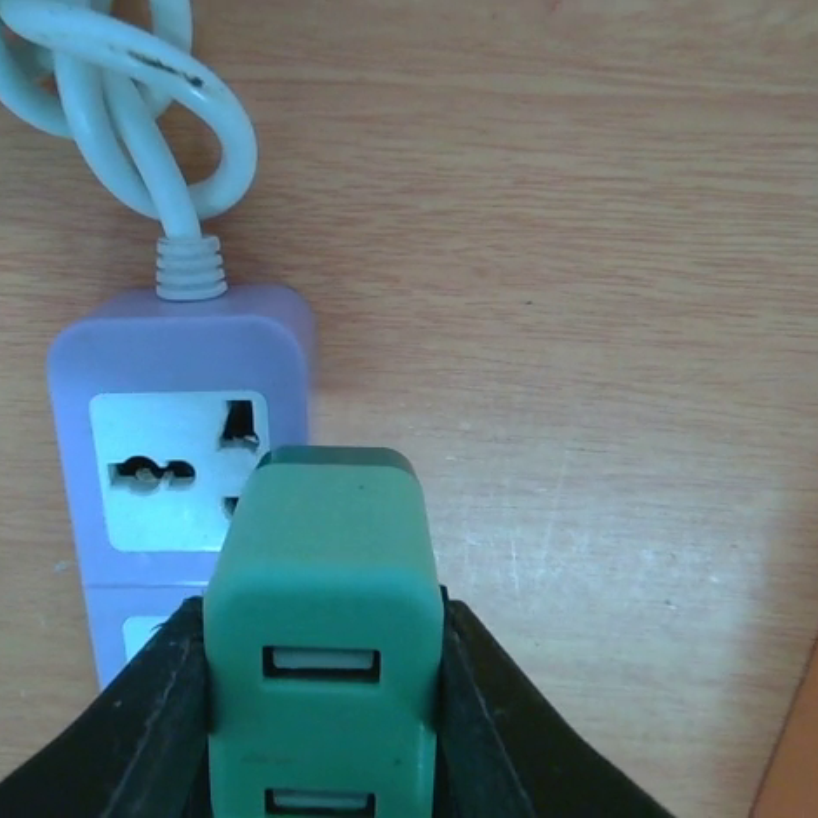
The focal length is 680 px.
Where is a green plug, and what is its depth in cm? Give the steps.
Pixel: (322, 596)
Opposite edges: (206, 632), (441, 632)
Size in the image = 441 - 206 = 235 px
Actual size: about 2.6 cm
Distance = focal length * actual size / size in the image = 680 * 2.6 / 235 = 7.5 cm
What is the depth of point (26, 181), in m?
0.145
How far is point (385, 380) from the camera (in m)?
0.157
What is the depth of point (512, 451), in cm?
16.1
